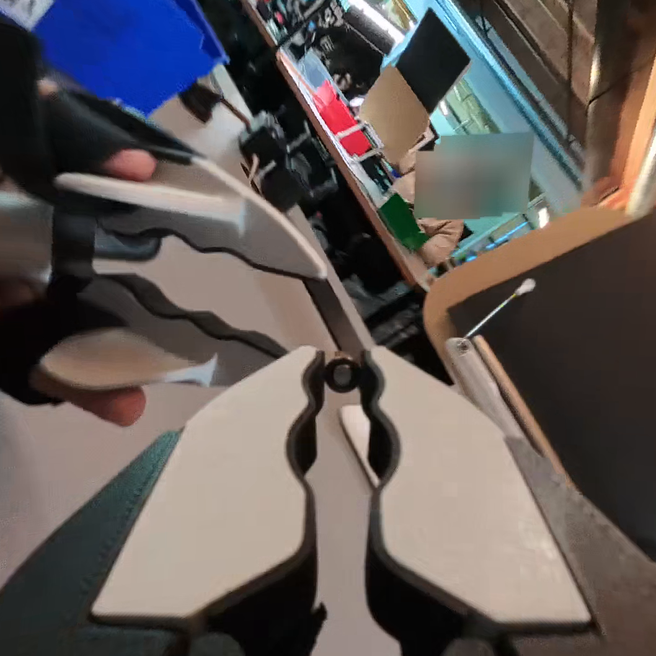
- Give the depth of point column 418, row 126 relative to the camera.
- Point column 418, row 126 sits about 203.5 centimetres away.
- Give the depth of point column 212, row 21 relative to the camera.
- Point column 212, row 21 sits about 322.3 centimetres away.
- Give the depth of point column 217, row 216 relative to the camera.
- Point column 217, row 216 sits about 15.5 centimetres away.
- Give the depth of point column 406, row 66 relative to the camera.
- Point column 406, row 66 sits about 206.9 centimetres away.
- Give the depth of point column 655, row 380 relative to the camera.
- Point column 655, row 380 sits about 42.4 centimetres away.
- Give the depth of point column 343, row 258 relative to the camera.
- Point column 343, row 258 sits about 206.7 centimetres away.
